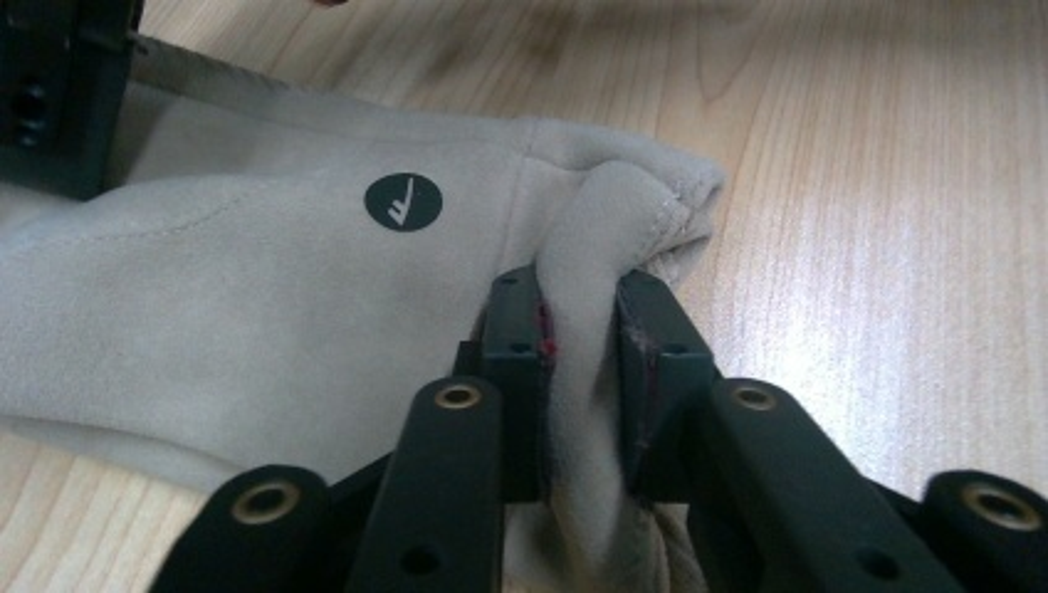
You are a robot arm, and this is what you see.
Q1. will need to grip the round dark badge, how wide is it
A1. 1.5 centimeters.

